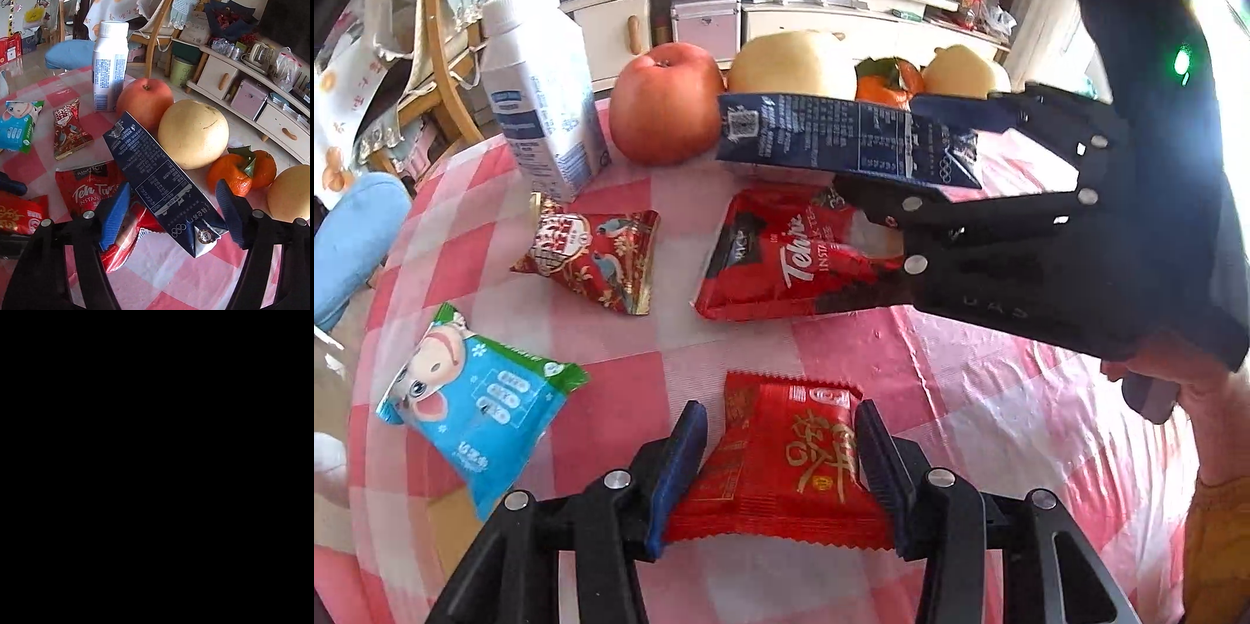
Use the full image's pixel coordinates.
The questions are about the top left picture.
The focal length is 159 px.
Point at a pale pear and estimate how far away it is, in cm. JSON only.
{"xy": [194, 134], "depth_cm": 14.9}
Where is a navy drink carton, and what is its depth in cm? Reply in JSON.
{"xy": [160, 177], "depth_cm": 11.1}
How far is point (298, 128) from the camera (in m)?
0.894
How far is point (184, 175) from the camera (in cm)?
10.7
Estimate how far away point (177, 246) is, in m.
0.123
